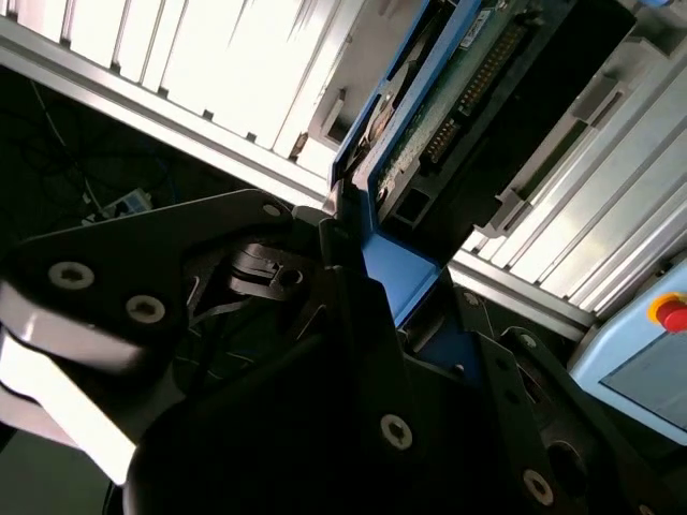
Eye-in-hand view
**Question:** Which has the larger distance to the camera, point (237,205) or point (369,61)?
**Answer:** Point (369,61).

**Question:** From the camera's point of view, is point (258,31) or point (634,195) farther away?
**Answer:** Point (634,195).

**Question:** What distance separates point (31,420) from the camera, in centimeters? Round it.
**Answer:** ~8 centimeters.

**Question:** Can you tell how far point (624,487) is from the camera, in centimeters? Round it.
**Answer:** ~9 centimeters.

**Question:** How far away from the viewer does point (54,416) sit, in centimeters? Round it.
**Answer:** ~7 centimeters.

